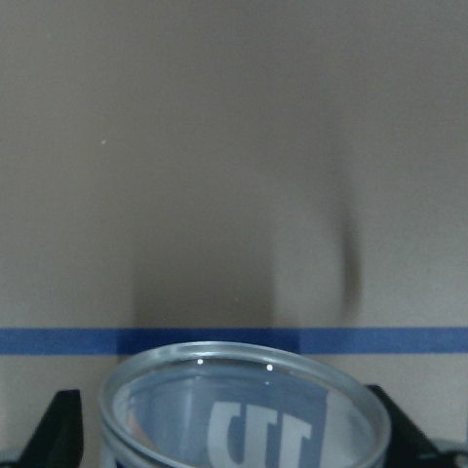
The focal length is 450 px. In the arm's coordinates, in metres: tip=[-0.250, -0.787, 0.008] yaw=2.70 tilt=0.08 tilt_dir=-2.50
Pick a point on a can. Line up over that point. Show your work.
Can: at (200, 404)
Where the gripper would land: (215, 398)
Offset right in the picture ≈ -0.006 m
Offset up in the picture ≈ -0.002 m
Picture right, in the arm's axes = (cos(yaw), sin(yaw)) = (cos(2.70), sin(2.70)) = (-0.904, 0.427)
Picture up, in the arm's axes = (-sin(yaw), cos(yaw)) = (-0.427, -0.904)
Move = offset right × picture right + offset up × picture up = -0.006 × (-0.904, 0.427) + (-0.002) × (-0.427, -0.904) = (0.006, -0.001) m
Target = tip + move = (-0.250, -0.787) + (0.006, -0.001) = (-0.244, -0.788) m
Length of the move = √(0.006² + (-0.001)²) = 0.006 m
Lined up before the move (within 0.02 m)? 0.006 < 0.02, so yes
